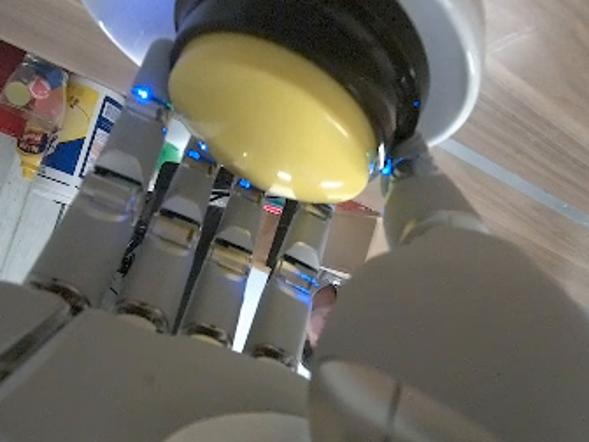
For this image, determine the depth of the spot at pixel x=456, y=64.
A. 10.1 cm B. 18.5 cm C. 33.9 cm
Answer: A
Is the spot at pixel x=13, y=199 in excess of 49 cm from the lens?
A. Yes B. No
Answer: A
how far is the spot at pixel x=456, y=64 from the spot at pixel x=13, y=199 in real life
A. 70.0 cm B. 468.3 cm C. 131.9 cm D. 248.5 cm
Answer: C
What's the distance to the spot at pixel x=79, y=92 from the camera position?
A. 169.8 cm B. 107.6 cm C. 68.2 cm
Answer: C
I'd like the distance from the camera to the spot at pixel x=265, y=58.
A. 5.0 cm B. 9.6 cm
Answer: B
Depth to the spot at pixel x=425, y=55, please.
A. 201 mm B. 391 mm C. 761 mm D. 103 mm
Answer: D
